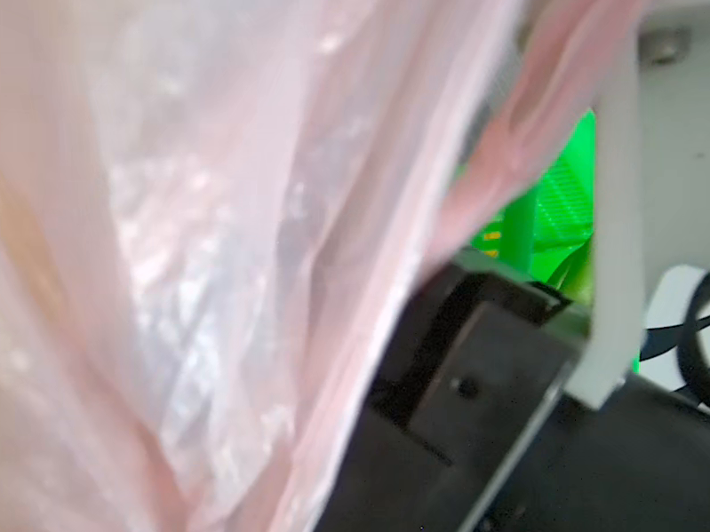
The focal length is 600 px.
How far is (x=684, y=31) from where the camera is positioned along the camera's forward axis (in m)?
0.099

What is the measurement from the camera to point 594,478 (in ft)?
0.339

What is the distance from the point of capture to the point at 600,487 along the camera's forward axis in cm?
10.3

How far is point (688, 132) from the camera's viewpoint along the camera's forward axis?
10.9cm

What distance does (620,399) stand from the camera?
0.359 feet

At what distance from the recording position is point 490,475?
0.089 metres
